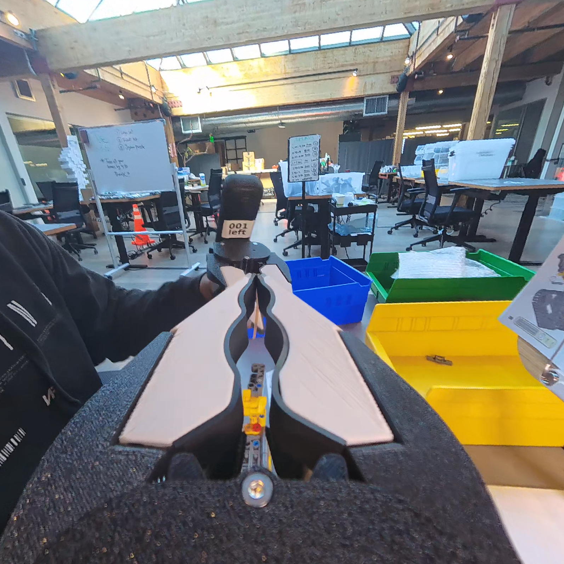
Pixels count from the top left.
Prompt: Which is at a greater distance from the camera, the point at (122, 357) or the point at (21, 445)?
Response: the point at (122, 357)

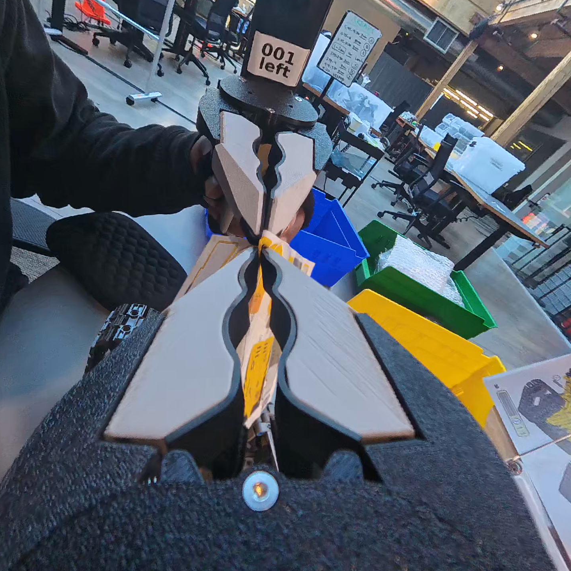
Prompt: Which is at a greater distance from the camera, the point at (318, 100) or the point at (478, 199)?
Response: the point at (478, 199)

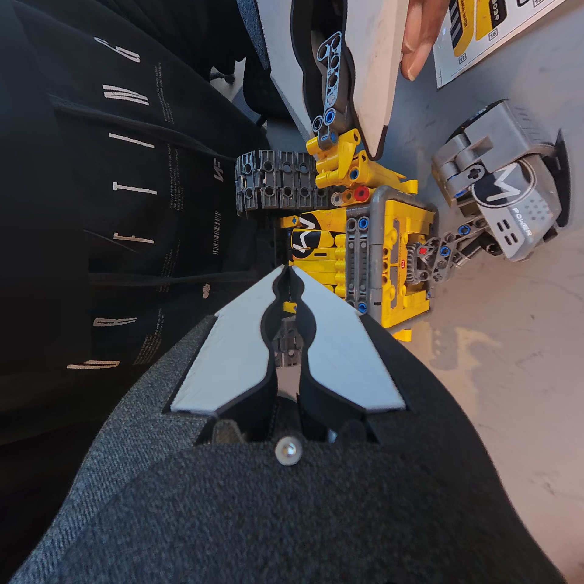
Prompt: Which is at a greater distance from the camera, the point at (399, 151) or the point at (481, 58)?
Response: the point at (399, 151)

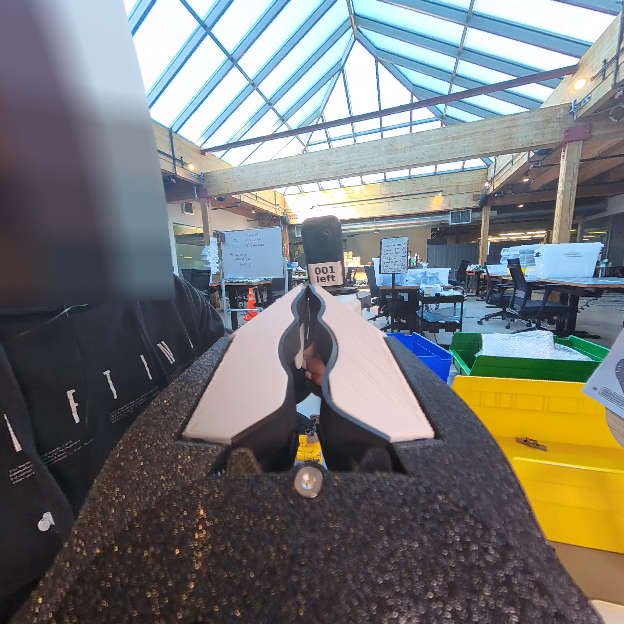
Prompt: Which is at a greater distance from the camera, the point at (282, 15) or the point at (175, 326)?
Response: the point at (282, 15)

